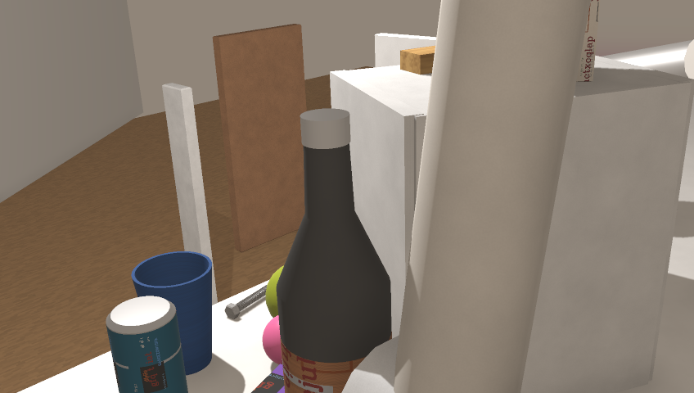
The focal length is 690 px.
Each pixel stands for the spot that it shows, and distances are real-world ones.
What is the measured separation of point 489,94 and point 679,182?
1.114 ft

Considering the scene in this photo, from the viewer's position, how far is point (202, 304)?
66.2 centimetres

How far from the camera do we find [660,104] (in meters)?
0.54

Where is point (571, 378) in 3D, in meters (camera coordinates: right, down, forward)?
(0.197, 0.160, 0.608)

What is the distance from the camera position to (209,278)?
66.6cm

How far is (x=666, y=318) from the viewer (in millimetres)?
746

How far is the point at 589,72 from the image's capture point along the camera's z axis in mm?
551

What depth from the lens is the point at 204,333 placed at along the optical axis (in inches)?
26.64

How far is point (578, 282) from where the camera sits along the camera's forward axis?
0.57 meters

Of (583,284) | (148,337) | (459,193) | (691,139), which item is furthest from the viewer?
(691,139)

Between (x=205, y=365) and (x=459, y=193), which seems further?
(x=205, y=365)

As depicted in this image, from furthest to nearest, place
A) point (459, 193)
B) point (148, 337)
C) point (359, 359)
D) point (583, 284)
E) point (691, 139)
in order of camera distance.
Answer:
point (691, 139) → point (583, 284) → point (148, 337) → point (359, 359) → point (459, 193)

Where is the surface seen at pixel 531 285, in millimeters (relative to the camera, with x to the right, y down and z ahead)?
(92, 44, 345)

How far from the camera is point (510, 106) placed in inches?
12.26

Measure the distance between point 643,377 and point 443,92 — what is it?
0.44 metres

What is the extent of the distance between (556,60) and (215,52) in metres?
2.59

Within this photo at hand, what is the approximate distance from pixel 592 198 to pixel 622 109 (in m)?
0.07

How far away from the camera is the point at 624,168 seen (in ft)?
1.79

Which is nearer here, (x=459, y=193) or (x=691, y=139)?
(x=459, y=193)

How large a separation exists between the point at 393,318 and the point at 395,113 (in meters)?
0.17

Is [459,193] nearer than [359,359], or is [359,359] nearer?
[459,193]

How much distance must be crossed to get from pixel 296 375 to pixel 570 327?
26.0 centimetres

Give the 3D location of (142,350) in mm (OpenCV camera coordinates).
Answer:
(-154, 116, 522)
